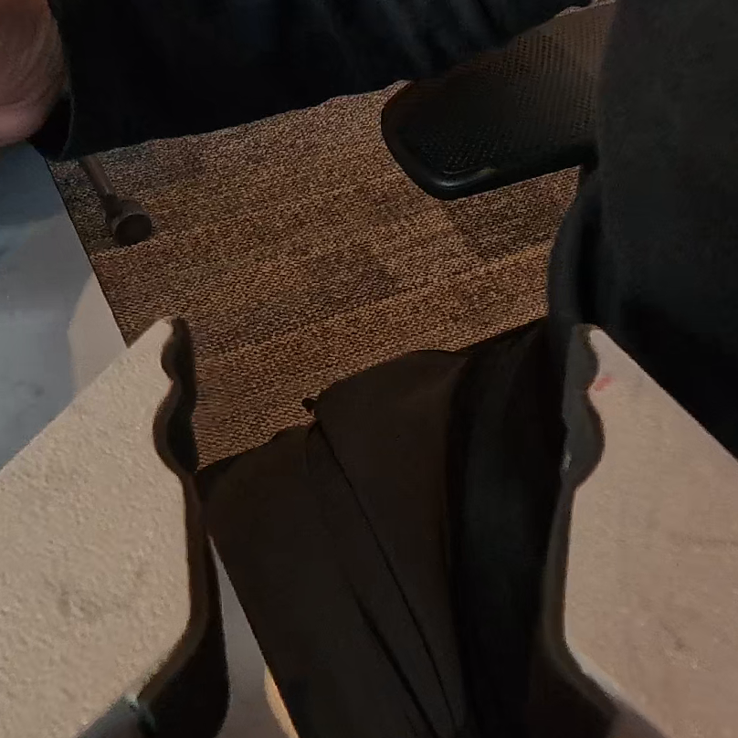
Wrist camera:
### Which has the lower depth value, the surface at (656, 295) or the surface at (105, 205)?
The surface at (656, 295).

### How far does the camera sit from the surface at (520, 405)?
11.6in.

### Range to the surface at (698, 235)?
6.8in.

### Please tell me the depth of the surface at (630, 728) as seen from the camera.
2.5in.

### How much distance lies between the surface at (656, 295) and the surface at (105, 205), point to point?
42.1in.

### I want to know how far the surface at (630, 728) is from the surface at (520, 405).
9.3in.

